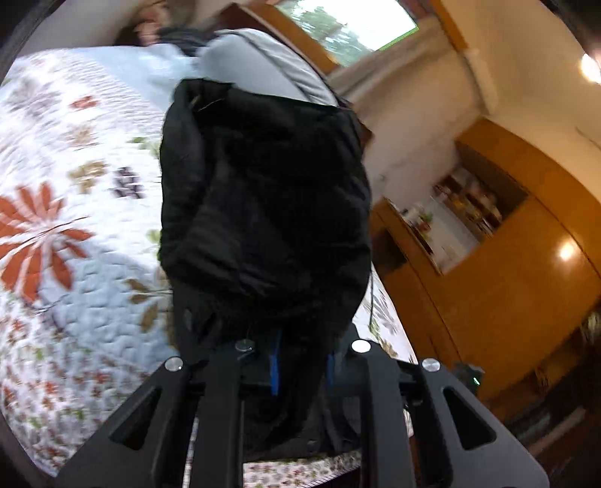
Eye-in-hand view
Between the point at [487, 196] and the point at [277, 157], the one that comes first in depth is the point at [277, 157].
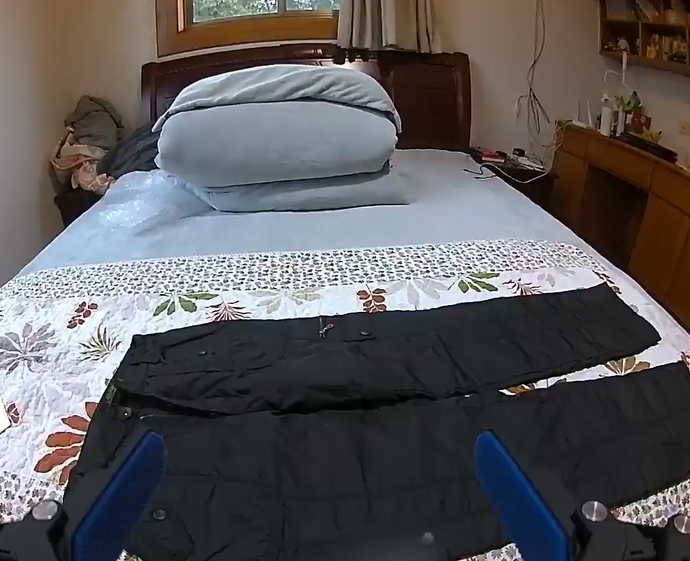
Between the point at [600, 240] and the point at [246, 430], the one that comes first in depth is the point at [246, 430].
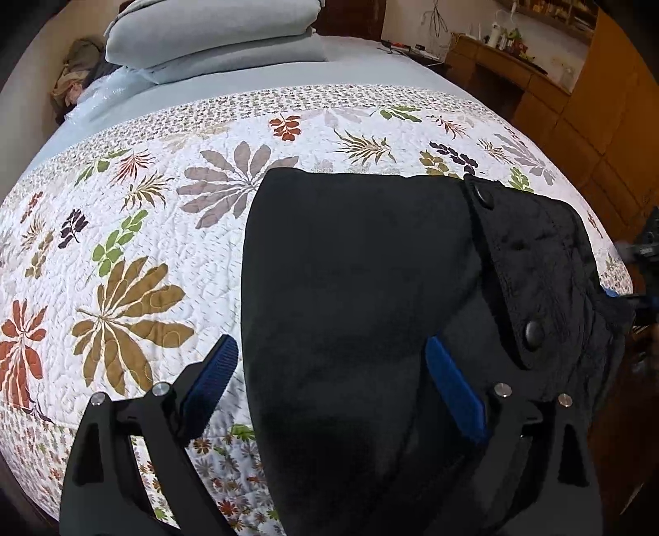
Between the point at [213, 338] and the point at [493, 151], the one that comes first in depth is the point at [213, 338].
